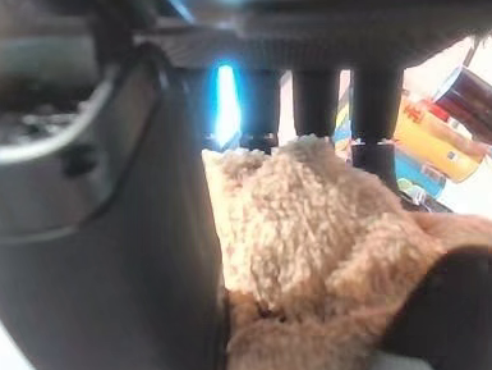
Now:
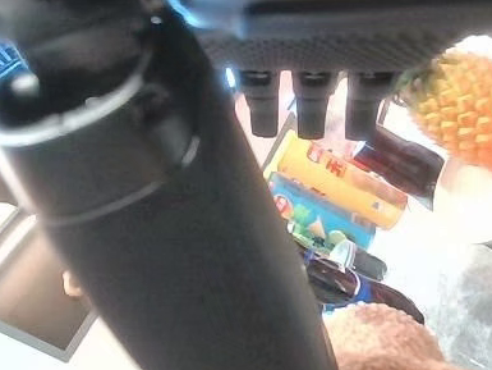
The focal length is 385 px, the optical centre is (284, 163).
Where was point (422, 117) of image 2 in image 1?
out of view
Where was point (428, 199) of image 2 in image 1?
out of view
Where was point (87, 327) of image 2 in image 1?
hidden
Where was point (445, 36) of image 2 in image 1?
on the gripper
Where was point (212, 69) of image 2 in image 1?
on the gripper
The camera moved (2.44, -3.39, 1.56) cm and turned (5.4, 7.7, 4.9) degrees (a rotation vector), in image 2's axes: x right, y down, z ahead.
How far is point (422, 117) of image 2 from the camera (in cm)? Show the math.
Match in image 1: out of view, so can't triangulate
Depth by eye ~ 35.9 cm
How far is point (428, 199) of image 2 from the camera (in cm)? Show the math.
Match in image 1: out of view, so can't triangulate
Depth by eye ~ 53.9 cm
